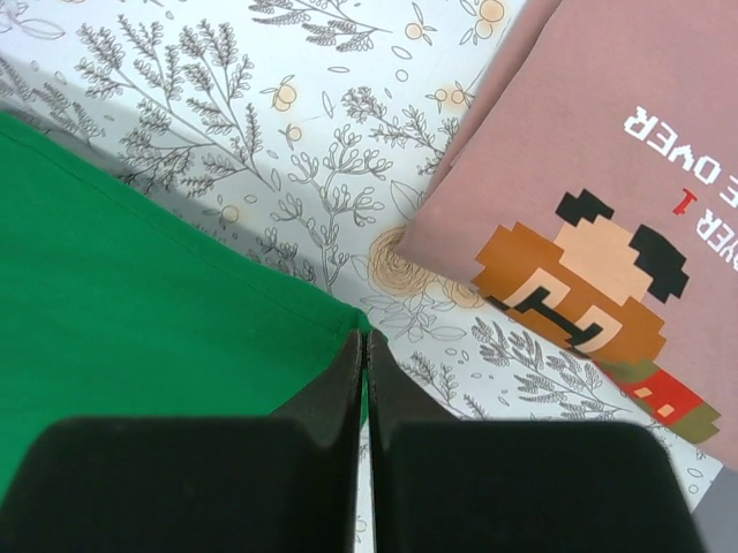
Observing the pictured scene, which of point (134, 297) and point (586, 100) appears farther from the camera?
point (586, 100)

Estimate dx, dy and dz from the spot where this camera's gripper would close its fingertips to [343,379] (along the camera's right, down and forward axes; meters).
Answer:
(-0.004, 0.002, -0.049)

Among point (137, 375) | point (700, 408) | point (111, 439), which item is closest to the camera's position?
point (111, 439)

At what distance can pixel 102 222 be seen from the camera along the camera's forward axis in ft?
0.65

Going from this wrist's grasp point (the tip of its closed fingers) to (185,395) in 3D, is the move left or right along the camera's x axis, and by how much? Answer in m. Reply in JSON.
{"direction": "left", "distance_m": 0.079}

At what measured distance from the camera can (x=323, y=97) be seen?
0.24 metres

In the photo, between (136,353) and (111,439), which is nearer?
(111,439)

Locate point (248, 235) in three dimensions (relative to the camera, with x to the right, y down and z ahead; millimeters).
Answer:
(-65, -25, 245)

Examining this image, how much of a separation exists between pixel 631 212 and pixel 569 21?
9.8 centimetres

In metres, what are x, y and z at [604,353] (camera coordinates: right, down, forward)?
(0.123, 0.037, 0.236)

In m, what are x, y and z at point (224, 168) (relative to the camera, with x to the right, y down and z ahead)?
(-0.077, -0.060, 0.239)

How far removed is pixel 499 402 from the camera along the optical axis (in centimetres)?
26.9

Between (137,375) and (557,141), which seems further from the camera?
(557,141)

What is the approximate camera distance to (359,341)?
5.19 inches

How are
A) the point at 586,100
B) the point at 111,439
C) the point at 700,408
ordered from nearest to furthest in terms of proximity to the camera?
the point at 111,439 → the point at 586,100 → the point at 700,408

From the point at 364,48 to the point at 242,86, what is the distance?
0.217ft

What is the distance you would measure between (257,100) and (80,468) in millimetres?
232

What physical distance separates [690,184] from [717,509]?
0.706 ft

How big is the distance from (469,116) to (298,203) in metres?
0.10

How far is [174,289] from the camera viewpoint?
197 mm

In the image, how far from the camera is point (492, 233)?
22.1cm

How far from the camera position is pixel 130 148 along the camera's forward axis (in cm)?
23.5

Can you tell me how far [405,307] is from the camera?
0.26 meters

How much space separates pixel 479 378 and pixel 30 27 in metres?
0.30

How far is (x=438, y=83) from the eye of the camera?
0.780 ft

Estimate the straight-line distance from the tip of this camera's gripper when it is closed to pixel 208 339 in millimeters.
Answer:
84

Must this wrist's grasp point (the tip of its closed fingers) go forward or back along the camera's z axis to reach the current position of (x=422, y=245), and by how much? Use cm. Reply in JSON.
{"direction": "forward", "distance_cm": 7.9}
